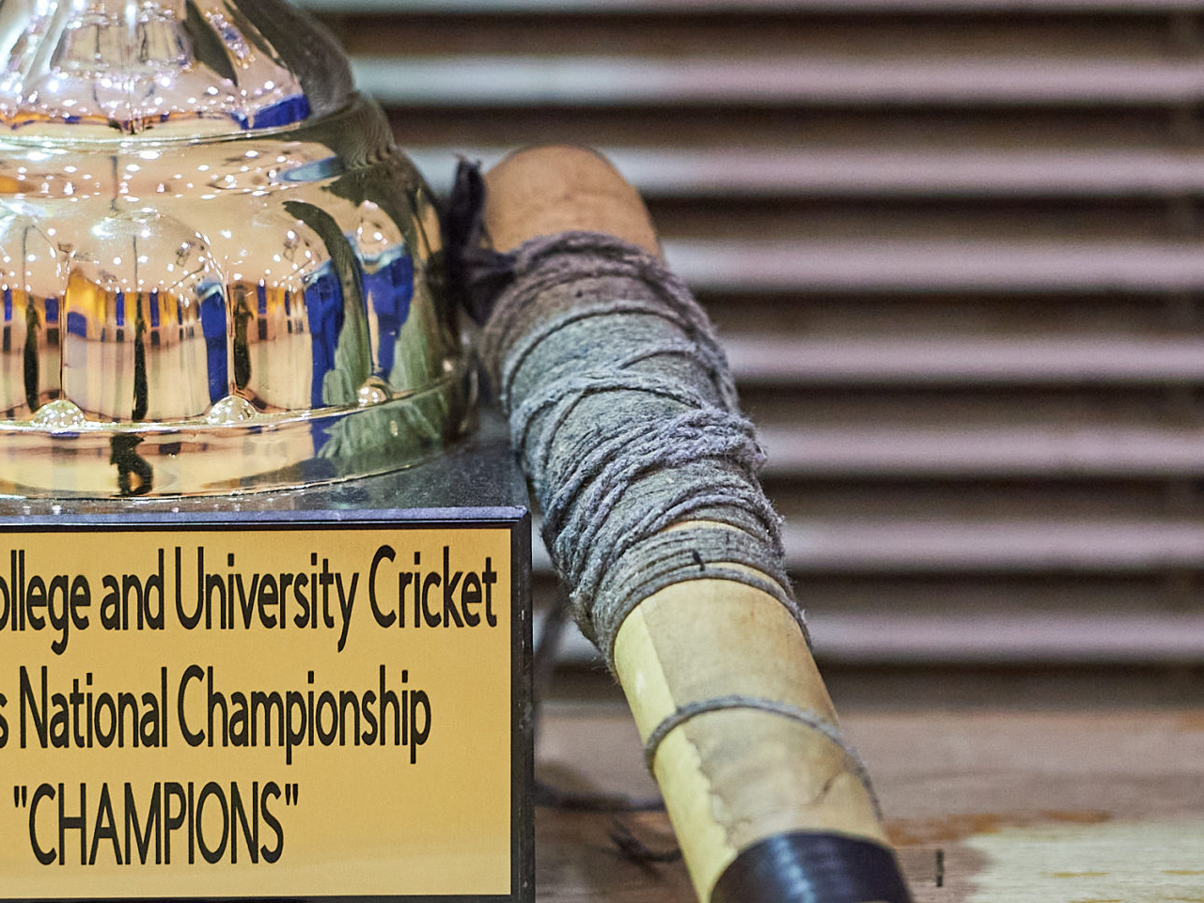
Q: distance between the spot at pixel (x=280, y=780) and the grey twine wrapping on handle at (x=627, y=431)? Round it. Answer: About 9 centimetres
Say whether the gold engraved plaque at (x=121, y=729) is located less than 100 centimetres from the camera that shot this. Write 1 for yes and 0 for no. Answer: 1
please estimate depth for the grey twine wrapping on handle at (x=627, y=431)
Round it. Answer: About 67 centimetres
